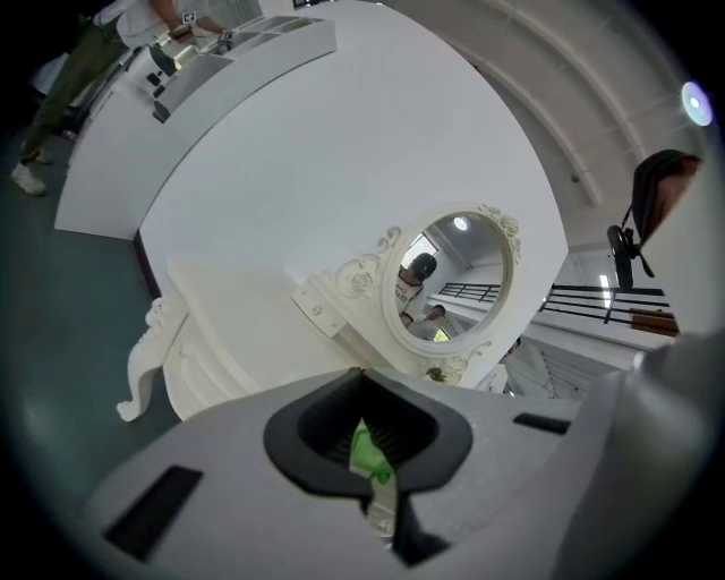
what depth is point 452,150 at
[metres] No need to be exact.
0.58m
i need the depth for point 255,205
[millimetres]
573mm
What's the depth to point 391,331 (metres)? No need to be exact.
0.58m
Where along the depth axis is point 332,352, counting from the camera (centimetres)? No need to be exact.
44cm
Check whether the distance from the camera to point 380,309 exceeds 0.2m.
Yes
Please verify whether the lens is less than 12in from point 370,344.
No
